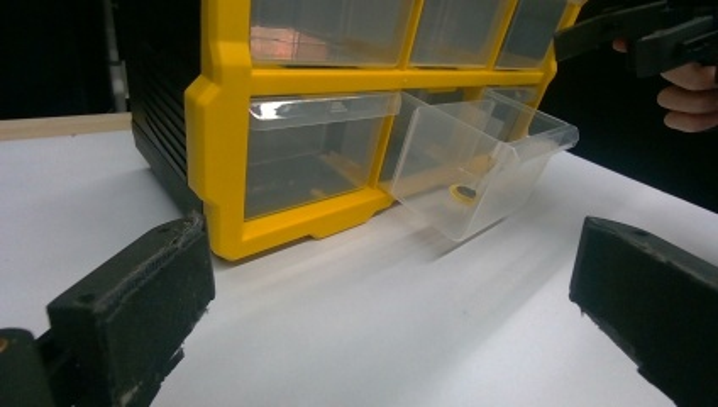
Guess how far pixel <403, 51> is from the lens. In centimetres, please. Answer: The range from the camera to pixel <403, 51> is 24.8 cm.
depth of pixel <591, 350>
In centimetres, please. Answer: Pixel <591, 350> lies at roughly 23.8 cm from the camera.
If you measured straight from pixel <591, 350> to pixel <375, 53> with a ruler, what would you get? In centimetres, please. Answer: Pixel <591, 350> and pixel <375, 53> sit about 23.8 cm from each other.
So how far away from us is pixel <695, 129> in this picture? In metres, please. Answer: From where the picture was taken, pixel <695, 129> is about 0.304 m away.
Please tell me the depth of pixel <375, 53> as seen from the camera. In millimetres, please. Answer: Measured from the camera, pixel <375, 53> is 235 mm away.
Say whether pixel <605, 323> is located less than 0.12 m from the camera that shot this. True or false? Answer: True
